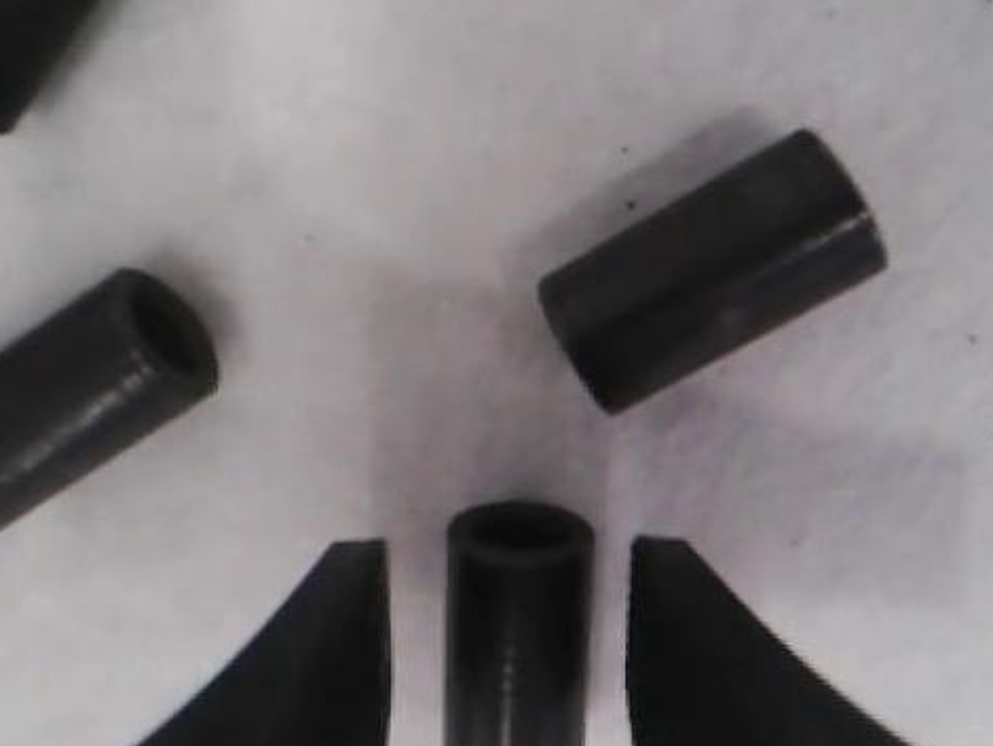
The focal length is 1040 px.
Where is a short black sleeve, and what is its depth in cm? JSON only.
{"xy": [520, 683], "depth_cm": 12.3}
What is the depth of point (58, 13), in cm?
11.1
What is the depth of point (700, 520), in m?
0.13
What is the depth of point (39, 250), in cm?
13.0
